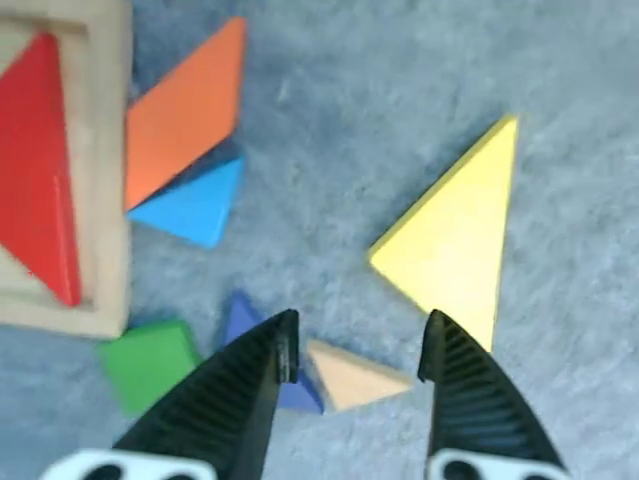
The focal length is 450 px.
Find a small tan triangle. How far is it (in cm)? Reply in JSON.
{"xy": [355, 377], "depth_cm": 18.4}
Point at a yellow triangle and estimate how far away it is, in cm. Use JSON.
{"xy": [454, 245], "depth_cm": 16.5}
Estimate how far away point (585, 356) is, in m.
0.19
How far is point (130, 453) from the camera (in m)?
0.07
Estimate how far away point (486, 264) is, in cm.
16.8
